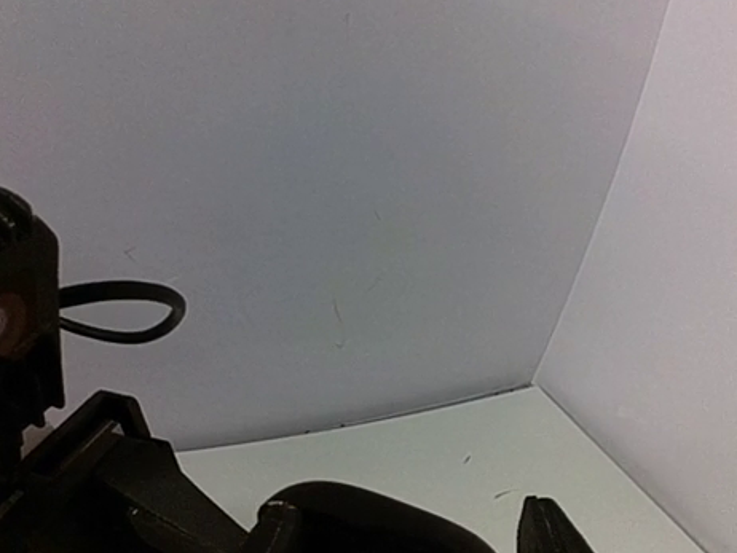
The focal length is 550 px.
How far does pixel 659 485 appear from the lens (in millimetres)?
606

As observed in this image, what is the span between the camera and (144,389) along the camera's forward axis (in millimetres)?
506

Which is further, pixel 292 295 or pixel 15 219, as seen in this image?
pixel 292 295

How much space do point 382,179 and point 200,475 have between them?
351mm

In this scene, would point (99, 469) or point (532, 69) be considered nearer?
point (99, 469)

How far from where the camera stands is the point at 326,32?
412 mm

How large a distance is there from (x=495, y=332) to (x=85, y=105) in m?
0.547

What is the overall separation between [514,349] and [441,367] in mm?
123

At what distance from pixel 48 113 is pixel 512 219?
0.485 metres

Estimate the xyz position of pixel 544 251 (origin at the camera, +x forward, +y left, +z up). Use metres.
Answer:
(0.665, -0.221, 0.031)

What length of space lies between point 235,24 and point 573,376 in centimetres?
62.9

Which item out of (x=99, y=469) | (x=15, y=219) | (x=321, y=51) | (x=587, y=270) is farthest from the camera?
(x=587, y=270)

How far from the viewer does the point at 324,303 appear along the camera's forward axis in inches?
21.80

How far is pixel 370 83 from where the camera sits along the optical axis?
1.486 feet

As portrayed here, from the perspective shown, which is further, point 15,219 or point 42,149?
point 42,149

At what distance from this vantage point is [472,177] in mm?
555

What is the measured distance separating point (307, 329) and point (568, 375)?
404 millimetres

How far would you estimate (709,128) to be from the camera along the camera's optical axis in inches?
20.59

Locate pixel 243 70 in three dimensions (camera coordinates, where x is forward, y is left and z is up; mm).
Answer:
(401, 100, 159)

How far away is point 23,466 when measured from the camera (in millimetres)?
124

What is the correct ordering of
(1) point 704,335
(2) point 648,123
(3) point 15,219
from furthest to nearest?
(2) point 648,123 → (1) point 704,335 → (3) point 15,219

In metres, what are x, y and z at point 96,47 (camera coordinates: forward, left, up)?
(0.341, 0.200, 0.163)

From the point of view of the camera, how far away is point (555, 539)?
77mm
